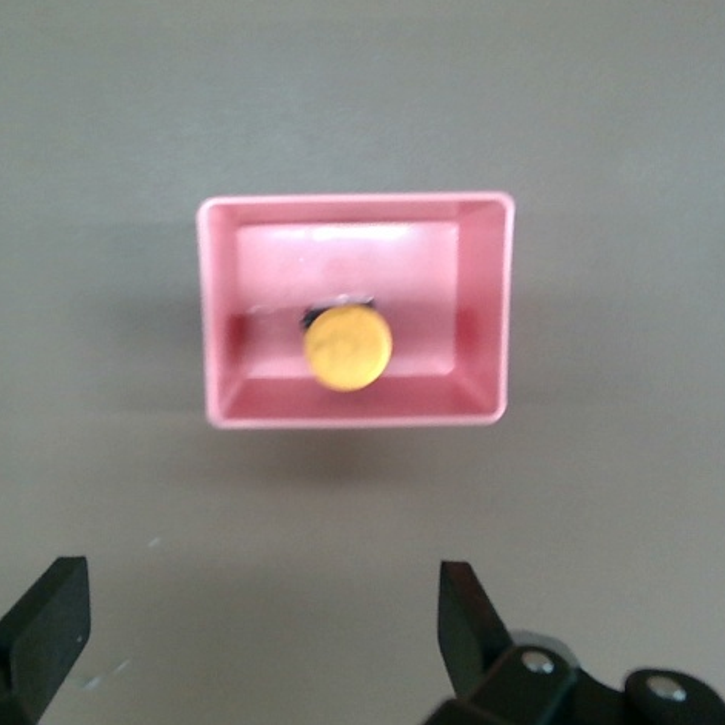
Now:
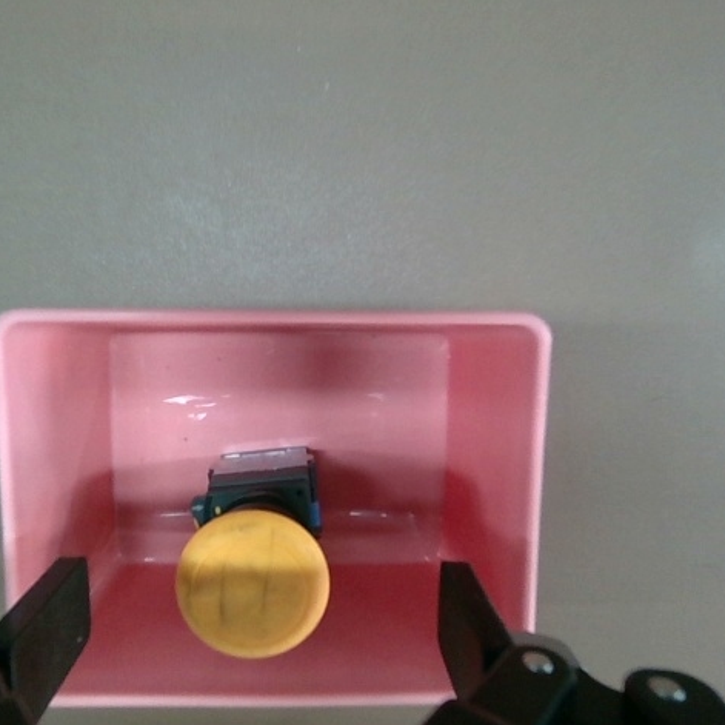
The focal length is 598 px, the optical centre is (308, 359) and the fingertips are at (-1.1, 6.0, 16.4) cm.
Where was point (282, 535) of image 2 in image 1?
[364, 318]
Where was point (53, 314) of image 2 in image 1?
[228, 200]
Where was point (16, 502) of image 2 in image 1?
[212, 313]
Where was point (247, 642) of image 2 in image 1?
[344, 378]
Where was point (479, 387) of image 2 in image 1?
[474, 251]
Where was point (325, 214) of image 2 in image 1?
[376, 143]
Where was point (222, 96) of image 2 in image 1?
[307, 67]
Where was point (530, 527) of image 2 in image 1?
[502, 331]
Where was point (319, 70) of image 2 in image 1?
[370, 47]
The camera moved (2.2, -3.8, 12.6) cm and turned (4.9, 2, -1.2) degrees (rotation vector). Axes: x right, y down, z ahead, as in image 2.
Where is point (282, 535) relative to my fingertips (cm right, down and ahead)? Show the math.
Same point in image 1: (364, 318)
Lens distortion: small
Without the rotation = (364, 318) rotated by (-4.9, -2, 1.2) degrees = (343, 370)
Parallax in y = 370 - 535 = -165 px
Pixels from centre = 370 - 359 = 11 px
Depth = (focal length * move down - pixels from centre * move ahead) / parallax = (598 * (-3.8) - 11 * 12.6) / (-165) = (-2272.4 - 138.6) / (-165) = -2411 / (-165) = 14.6 cm
Right of the camera = (x - centre x) * depth / focal length = (282 - 308) * 14.6 / 598 = -0.6 cm
Down from the camera = (y - centre y) * depth / focal length = (535 - 359) * 14.6 / 598 = 4.3 cm
From the fingertips = (right, down, depth) - fingertips = (-0.6, 4.3, 14.6) - (-1.1, 6.0, 16.4) = (0.5, -1.7, -1.8) cm
Is that point where the fingertips would close? no
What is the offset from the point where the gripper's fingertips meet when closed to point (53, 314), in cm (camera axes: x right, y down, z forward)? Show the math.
Same point in image 1: (228, 200)
Lens distortion: small
Without the rotation = (228, 200) rotated by (-4.9, -2, 1.2) degrees = (211, 251)
Parallax in x = 211 - 53 = 158 px
Pixels from centre = 211 - 308 = -97 px
Depth = (focal length * move right - pixels from centre * move ahead) / parallax = (598 * 2.2 - (-97) * 12.6) / 158 = (1315.6 - (-1222.2)) / 158 = 2537.8 / 158 = 16.1 cm
Right of the camera = (x - centre x) * depth / focal length = (53 - 308) * 16.1 / 598 = -6.9 cm
Down from the camera = (y - centre y) * depth / focal length = (314 - 359) * 16.1 / 598 = -1.2 cm
From the fingertips = (right, down, depth) - fingertips = (-6.9, -1.2, 16.1) - (-1.1, 6.0, 16.4) = (-5.8, -7.2, -0.3) cm
Is that point where the fingertips would close? no
